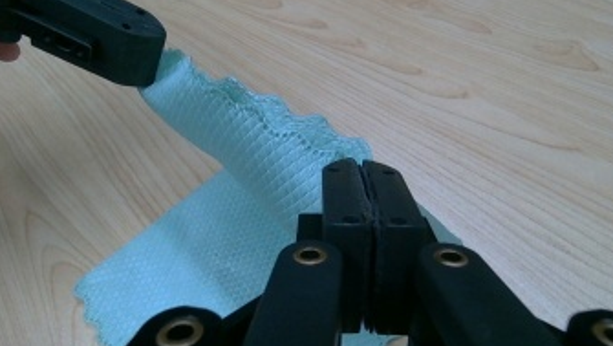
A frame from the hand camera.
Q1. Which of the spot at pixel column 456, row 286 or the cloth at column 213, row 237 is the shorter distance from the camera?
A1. The spot at pixel column 456, row 286 is in front.

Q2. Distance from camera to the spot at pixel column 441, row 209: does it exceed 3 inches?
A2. Yes.

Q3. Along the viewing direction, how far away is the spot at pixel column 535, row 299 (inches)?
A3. Roughly 6.2 inches from the viewpoint.

